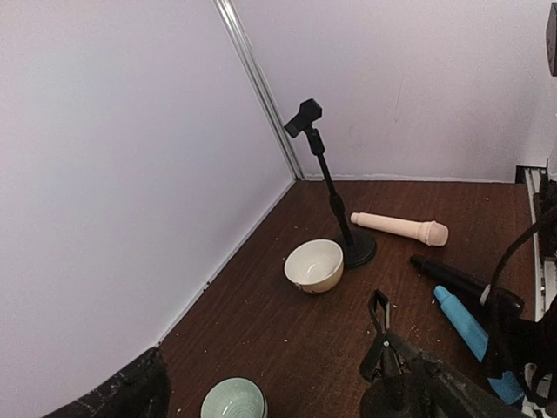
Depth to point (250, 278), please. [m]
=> Roughly 0.685 metres
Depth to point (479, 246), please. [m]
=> Roughly 0.488 metres
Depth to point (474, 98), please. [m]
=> Roughly 0.561 metres
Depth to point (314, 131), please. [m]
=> Roughly 0.469 metres
